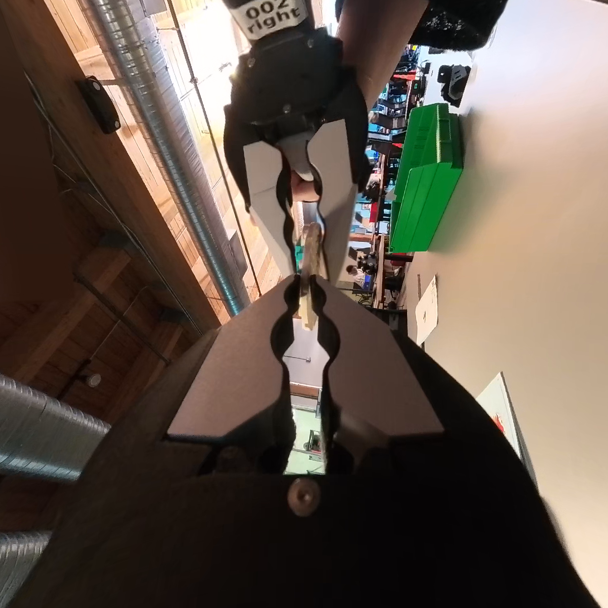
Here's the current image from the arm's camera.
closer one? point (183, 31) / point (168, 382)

point (168, 382)

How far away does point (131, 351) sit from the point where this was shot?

332 cm

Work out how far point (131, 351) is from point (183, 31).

367 cm

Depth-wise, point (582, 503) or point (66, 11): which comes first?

point (582, 503)

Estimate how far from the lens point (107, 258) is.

264 cm

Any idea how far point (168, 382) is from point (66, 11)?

365 cm

